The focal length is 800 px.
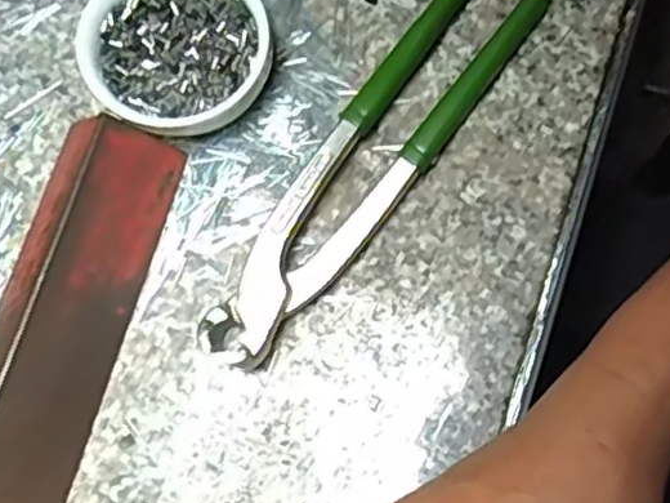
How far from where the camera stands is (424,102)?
333 millimetres

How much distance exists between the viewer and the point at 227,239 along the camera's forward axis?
328 mm

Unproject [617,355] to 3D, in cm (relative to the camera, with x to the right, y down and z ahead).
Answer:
(9.0, 3.3, 24.4)

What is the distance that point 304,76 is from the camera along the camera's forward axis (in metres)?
0.343

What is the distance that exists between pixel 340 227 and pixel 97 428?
0.117 m

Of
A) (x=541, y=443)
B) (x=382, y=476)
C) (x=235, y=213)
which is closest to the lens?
(x=541, y=443)

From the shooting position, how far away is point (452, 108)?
32.2 cm

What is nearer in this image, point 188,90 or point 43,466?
point 43,466

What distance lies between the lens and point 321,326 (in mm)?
314

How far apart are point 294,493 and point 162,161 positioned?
13.9 cm

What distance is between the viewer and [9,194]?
346mm

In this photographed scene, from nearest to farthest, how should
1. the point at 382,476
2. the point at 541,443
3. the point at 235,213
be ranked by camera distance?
the point at 541,443 → the point at 382,476 → the point at 235,213

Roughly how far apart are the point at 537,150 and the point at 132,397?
0.608 ft

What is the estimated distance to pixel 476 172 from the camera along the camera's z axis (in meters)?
0.322

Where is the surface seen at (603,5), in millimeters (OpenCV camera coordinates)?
(116, -107, 334)

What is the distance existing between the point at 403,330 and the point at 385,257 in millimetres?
30

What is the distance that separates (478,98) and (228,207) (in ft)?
0.364

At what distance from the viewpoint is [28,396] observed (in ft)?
0.989

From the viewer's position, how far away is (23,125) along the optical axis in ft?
1.164

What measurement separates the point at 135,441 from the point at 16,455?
0.127 ft

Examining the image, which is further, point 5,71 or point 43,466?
point 5,71

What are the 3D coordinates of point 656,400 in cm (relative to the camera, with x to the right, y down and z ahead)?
(9.8, 4.6, 23.3)

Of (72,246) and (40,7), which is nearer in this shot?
(72,246)
